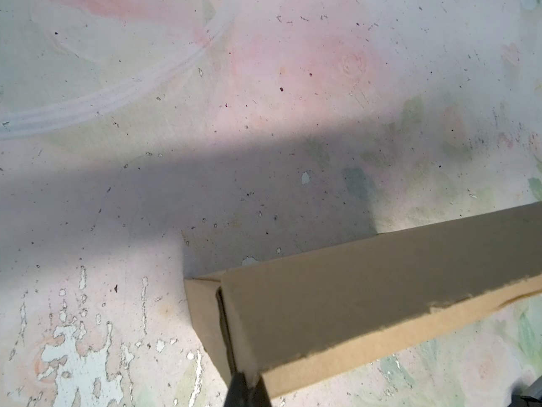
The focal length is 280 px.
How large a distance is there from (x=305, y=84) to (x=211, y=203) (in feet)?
0.527

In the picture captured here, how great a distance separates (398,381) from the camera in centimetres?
29.1

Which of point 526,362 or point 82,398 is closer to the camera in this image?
point 82,398

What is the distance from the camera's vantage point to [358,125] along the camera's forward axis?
1.077 feet

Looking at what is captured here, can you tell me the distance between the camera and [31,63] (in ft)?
0.705

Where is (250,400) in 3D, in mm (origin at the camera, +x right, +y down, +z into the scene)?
(-6, 51, 76)

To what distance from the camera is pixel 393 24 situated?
0.377m

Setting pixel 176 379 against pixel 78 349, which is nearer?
pixel 78 349

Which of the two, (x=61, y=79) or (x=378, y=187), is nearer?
(x=61, y=79)

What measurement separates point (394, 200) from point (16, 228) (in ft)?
1.158

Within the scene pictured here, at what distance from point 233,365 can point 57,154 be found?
206mm

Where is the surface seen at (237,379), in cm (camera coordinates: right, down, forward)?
(-1.1, 5.1, 8.4)

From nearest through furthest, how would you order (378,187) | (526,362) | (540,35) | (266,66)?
(266,66), (378,187), (526,362), (540,35)

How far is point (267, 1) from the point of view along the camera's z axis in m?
0.311

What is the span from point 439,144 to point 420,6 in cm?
17.5

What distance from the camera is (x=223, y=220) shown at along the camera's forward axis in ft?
0.824

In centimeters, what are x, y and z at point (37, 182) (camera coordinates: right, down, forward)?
(-18.0, -1.5, 20.2)

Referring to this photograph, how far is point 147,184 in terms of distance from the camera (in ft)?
0.761

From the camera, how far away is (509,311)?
367 mm

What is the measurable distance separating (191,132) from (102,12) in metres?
0.122

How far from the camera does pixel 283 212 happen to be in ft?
0.901

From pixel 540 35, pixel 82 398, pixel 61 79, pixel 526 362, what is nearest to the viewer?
pixel 82 398

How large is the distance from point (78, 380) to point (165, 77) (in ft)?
0.793
